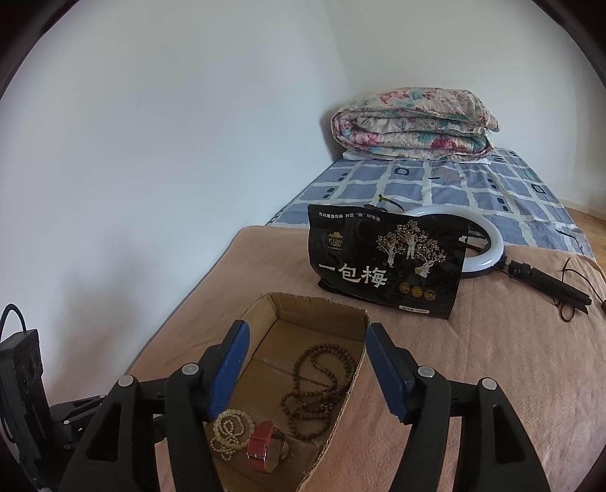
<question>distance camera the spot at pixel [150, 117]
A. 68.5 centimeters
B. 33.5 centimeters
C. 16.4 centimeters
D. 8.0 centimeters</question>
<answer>B. 33.5 centimeters</answer>
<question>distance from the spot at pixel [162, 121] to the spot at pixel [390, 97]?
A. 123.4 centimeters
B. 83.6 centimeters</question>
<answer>B. 83.6 centimeters</answer>
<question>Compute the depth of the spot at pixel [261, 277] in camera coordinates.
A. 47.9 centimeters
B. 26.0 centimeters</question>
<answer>A. 47.9 centimeters</answer>
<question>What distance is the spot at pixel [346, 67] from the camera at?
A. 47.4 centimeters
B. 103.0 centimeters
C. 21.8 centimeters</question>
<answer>B. 103.0 centimeters</answer>
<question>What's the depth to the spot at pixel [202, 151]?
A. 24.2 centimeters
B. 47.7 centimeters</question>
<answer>B. 47.7 centimeters</answer>
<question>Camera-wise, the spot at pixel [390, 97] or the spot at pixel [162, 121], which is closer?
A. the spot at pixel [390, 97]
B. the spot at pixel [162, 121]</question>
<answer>B. the spot at pixel [162, 121]</answer>
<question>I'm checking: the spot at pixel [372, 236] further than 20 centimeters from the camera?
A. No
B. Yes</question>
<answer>B. Yes</answer>
